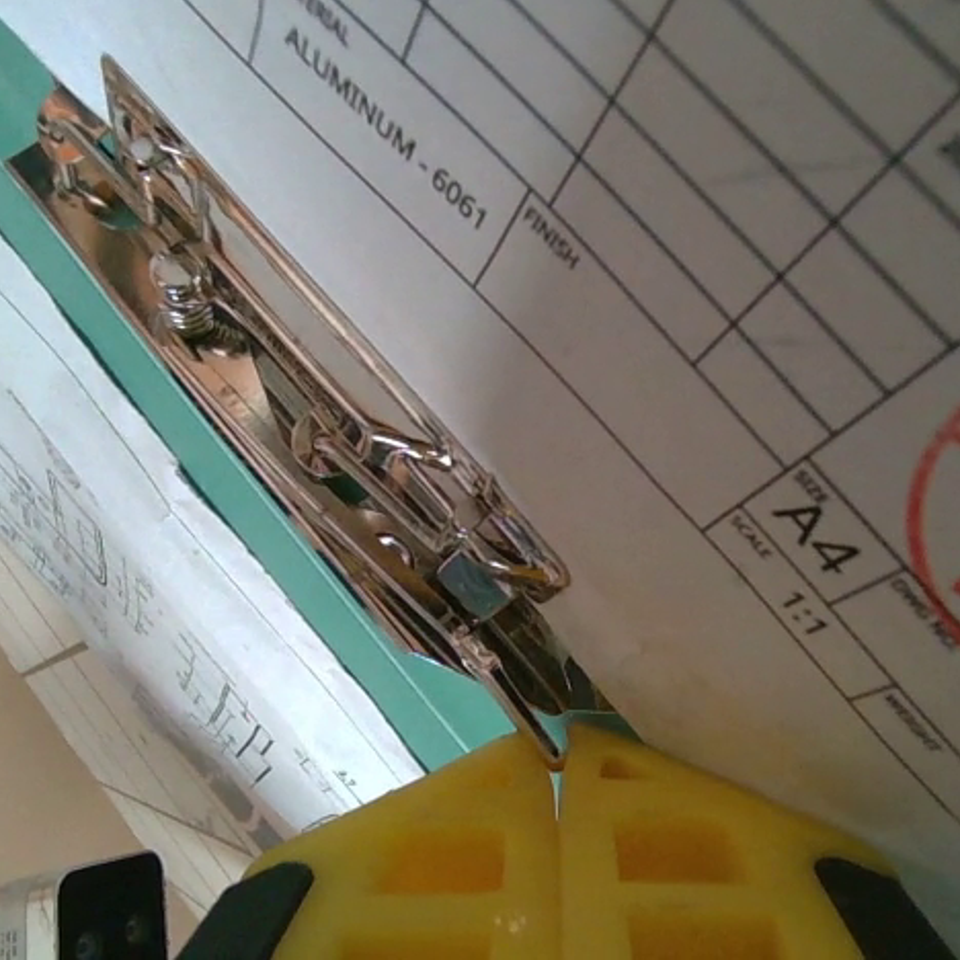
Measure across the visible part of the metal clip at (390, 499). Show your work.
Physical size ≈ 9.5 cm
Edge pixels: (39, 115), (581, 708)
Size in pixels = √((581 − 39)² + (708 − 115)²) = 803 px
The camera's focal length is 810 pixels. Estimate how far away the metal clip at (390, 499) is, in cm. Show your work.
Depth = focal length × physical size ÷ size in pixels = 810 × 9.5 ÷ 803 = 9.6 cm
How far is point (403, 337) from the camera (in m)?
0.07
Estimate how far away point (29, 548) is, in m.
0.27
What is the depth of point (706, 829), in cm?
7.0
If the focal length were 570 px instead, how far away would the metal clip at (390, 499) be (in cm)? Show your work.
Depth = focal length × physical size ÷ size in pixels = 570 × 9.5 ÷ 803 = 6.7 cm
